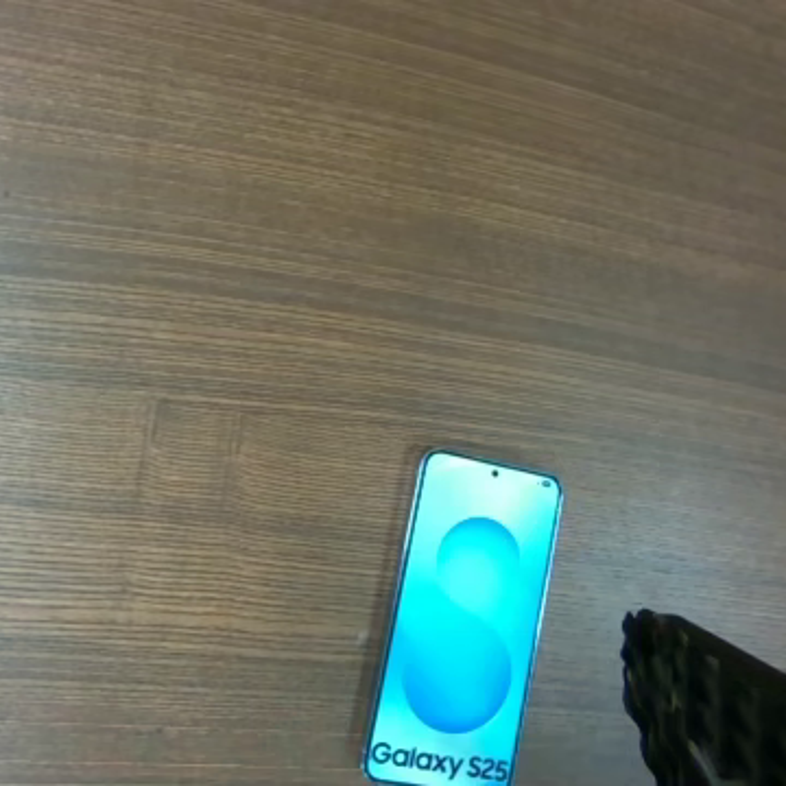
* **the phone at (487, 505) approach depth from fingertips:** 196 mm
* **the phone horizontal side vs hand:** Right
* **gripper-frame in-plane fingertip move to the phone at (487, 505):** 80 mm to the right, 114 mm down
